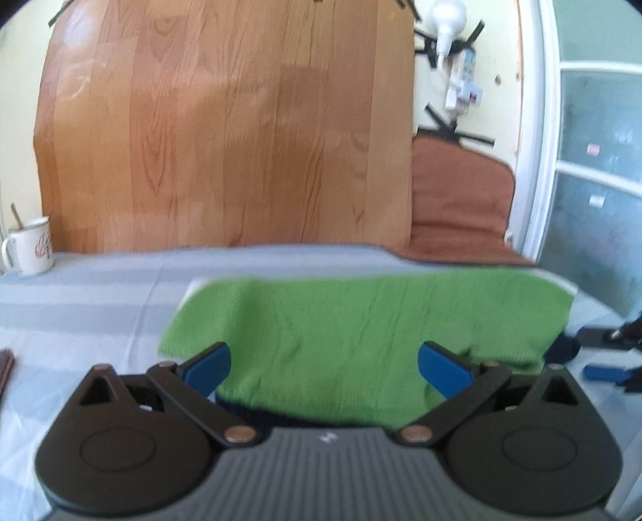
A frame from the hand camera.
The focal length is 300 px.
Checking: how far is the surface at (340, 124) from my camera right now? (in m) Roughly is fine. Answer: about 0.50 metres
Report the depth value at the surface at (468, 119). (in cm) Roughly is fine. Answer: about 56 centimetres
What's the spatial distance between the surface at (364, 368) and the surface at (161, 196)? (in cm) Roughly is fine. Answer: about 46 centimetres
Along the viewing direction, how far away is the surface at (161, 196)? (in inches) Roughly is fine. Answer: about 18 inches
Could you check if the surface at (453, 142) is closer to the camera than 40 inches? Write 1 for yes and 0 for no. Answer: 1
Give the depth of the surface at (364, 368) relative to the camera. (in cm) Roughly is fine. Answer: about 20 centimetres
